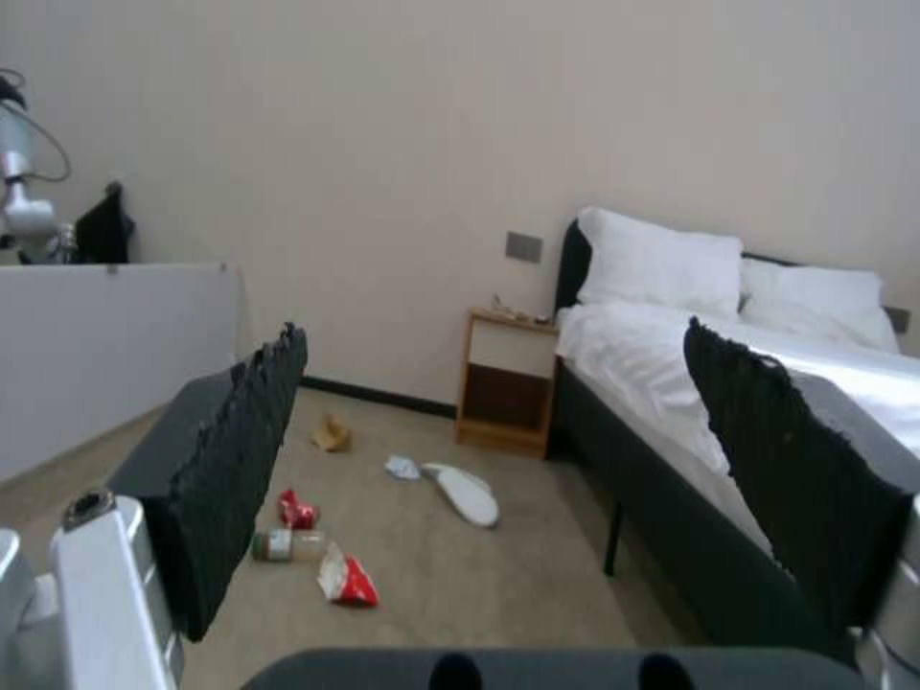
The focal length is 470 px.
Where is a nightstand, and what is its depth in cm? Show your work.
Pixel: (509, 353)
Edge pixels: (462, 377), (553, 388)
Apparent size = √((553 - 462)² + (388 - 377)²) = 92 px
True size ≈ 40.5 cm
Distance = focal length × true size / apparent size = 470 × 40.5 / 92 = 206.9 cm
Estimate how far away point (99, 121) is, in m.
2.117
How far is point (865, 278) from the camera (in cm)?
218.3
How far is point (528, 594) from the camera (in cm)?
118.6
